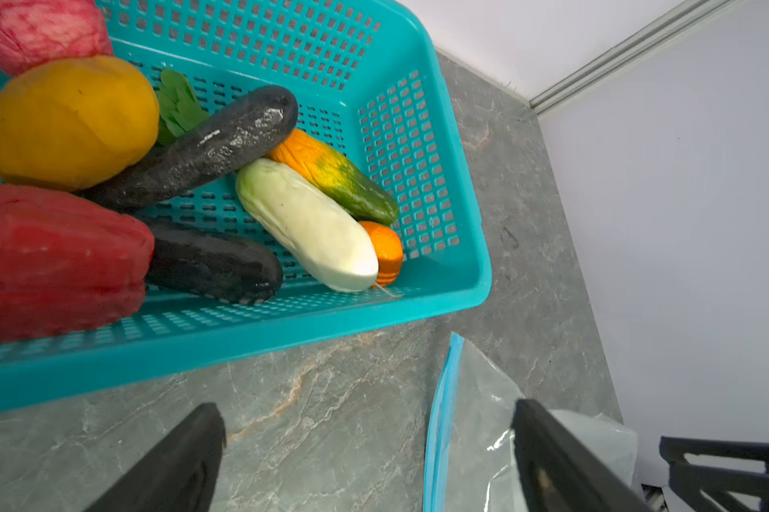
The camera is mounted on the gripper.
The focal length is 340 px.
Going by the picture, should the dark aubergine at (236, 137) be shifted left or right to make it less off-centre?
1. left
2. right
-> 2. right
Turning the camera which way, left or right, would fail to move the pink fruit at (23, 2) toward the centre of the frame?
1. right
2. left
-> 1. right
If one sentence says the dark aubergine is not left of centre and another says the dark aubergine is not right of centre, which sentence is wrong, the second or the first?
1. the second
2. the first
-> 2. the first
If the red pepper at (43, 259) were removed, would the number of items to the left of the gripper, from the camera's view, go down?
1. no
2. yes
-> 2. yes
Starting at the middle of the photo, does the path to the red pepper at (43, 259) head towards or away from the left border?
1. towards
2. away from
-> 1. towards
